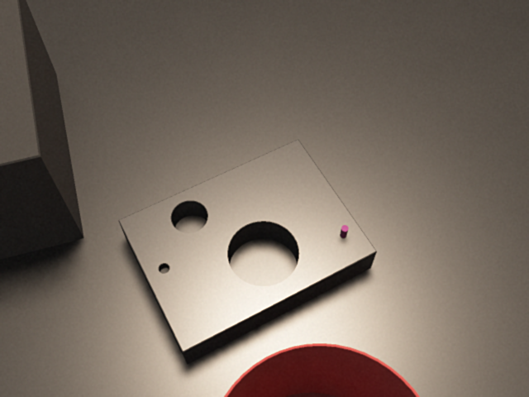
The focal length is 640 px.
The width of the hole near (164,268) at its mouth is 0.7 centimeters.
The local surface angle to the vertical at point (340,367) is 4°.
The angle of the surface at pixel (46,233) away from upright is 0°.
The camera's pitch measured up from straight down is 30°.
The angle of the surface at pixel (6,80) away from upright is 90°.
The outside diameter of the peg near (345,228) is 0.4 centimeters.
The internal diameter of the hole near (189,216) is 2.3 centimeters.
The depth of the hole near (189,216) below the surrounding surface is 2.0 centimeters.
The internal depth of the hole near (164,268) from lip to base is 0.7 centimeters.
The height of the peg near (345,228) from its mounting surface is 0.9 centimeters.
